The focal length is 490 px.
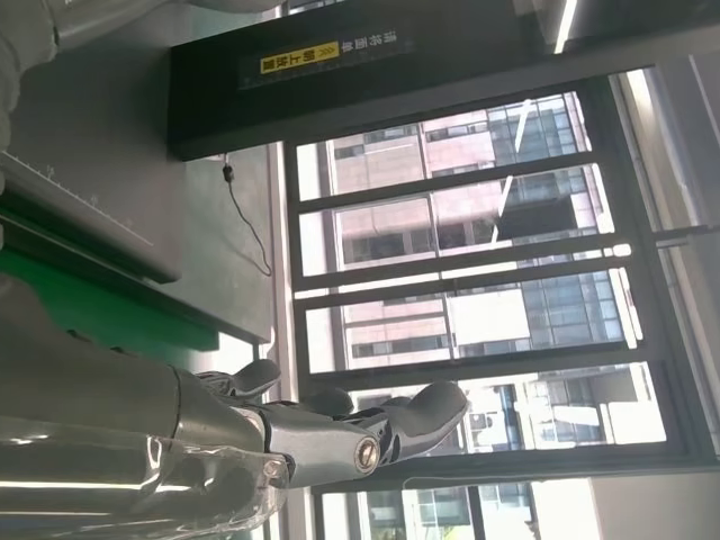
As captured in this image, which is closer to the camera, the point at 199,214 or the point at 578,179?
the point at 199,214

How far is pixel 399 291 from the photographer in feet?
11.932

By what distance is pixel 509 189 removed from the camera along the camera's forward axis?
12.102 ft

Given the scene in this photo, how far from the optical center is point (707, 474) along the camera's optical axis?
9.228 ft

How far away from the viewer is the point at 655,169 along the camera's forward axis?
3.396 meters

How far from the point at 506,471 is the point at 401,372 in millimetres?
921

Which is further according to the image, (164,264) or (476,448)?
(476,448)

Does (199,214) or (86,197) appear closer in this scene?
(86,197)

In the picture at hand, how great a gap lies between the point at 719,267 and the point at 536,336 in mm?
1151

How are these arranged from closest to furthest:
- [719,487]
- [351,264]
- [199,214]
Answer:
[199,214]
[719,487]
[351,264]

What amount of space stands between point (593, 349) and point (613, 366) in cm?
15.1

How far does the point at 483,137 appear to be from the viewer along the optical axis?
12.780 feet

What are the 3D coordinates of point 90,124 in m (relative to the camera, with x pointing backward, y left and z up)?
(-0.420, 0.241, 0.131)

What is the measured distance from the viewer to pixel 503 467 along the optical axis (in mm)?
3093

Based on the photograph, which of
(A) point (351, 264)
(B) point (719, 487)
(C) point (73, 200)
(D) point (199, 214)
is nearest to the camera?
(C) point (73, 200)

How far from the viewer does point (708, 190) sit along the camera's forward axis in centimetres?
315.2

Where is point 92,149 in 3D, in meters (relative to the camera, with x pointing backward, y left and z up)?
(-0.420, 0.239, 0.108)

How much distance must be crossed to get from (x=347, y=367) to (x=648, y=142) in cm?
265.2

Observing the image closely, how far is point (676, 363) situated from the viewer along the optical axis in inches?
118.98

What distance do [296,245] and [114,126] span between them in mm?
3540

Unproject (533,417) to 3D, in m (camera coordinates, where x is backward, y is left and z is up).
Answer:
(-3.170, -1.118, -0.957)

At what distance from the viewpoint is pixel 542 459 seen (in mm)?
3053

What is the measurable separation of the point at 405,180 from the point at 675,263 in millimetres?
1945
